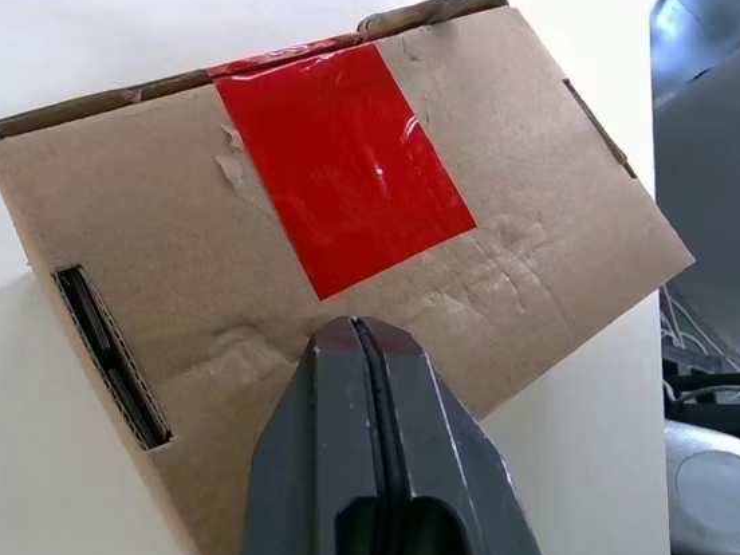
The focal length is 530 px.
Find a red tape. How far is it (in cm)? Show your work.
Position in the image: (363, 193)
Endpoints: (300, 61), (396, 261)
Apparent size = √((396 − 300)² + (261 − 61)²) = 222 px
Actual size ≈ 4.9 cm
Distance from the camera = focal length × actual size ÷ apparent size = 530 × 4.9 ÷ 222 = 11.7 cm
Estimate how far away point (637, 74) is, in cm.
24.5
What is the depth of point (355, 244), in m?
0.107
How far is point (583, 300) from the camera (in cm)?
12.0
